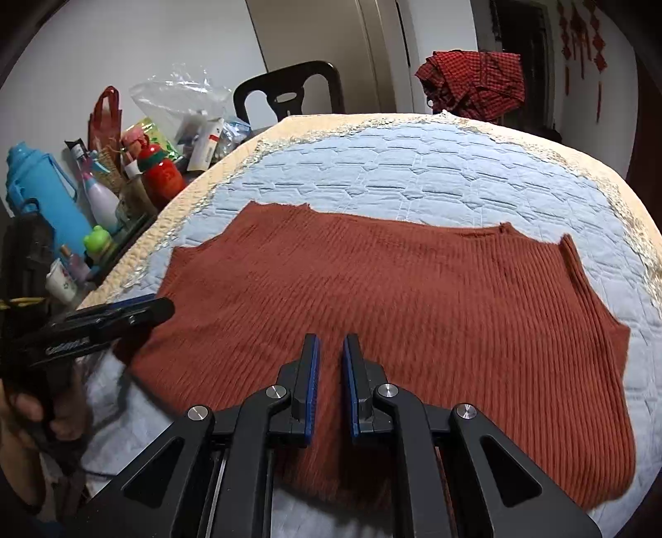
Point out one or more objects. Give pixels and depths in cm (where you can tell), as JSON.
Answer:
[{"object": "blue bottle", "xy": [41, 194]}, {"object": "sweater", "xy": [393, 289], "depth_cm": 15.0}]

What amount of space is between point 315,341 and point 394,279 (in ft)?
0.227

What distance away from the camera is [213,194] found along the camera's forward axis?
13.78 inches

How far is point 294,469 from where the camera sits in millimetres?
92

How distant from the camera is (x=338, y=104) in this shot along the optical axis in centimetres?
70.6

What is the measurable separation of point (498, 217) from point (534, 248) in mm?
60

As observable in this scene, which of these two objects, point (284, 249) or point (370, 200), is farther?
point (370, 200)

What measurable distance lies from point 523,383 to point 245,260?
206 mm

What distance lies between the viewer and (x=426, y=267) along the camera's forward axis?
0.162m

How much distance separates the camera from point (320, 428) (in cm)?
10.2

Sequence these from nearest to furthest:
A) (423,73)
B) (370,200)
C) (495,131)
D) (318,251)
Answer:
(318,251)
(370,200)
(495,131)
(423,73)

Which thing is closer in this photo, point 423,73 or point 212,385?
point 212,385

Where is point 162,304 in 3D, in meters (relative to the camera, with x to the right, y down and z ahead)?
(-0.127, 0.019, 0.164)

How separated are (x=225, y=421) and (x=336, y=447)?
0.181ft

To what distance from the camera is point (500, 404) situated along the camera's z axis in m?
0.089

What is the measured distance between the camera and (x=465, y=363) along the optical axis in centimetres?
10.9

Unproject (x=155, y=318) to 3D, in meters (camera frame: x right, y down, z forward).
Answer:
(-0.130, 0.030, 0.158)

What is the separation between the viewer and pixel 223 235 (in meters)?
0.231
